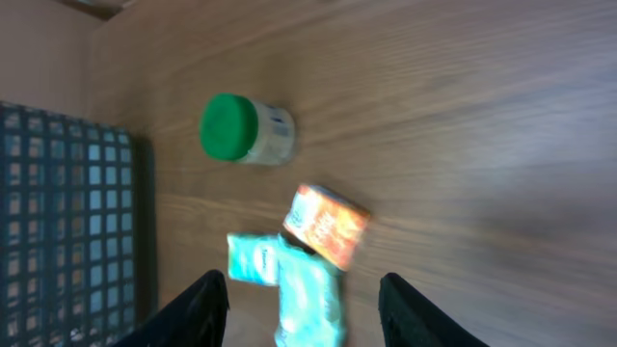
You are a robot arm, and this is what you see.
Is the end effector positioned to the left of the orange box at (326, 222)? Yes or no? yes
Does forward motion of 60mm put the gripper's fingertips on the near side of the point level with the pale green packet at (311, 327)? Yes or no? yes
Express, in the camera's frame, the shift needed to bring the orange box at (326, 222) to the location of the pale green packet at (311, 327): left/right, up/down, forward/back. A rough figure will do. left 13mm, then down 104mm, then forward 10mm
